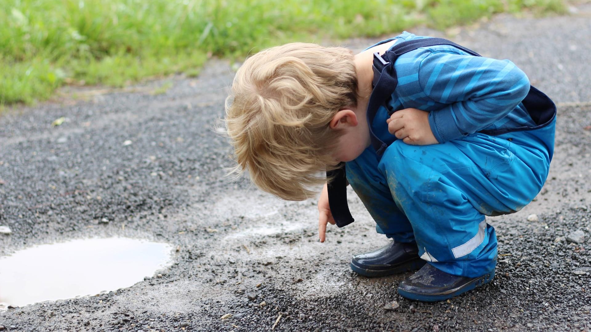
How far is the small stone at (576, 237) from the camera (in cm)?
208.6
